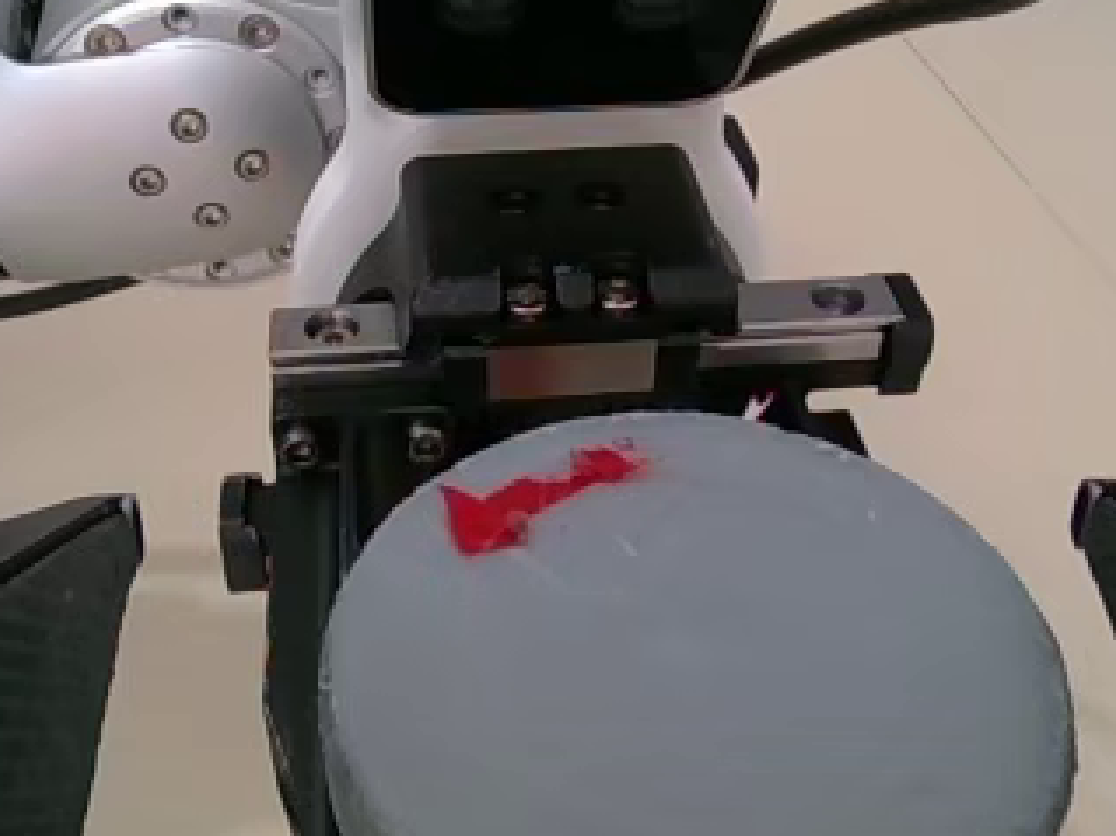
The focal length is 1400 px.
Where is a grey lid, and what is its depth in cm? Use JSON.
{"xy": [704, 767], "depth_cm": 8.3}
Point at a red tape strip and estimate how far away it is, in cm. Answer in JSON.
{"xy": [484, 522], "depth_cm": 9.9}
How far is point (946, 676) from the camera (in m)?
0.091
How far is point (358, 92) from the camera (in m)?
0.168
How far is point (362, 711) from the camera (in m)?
0.087
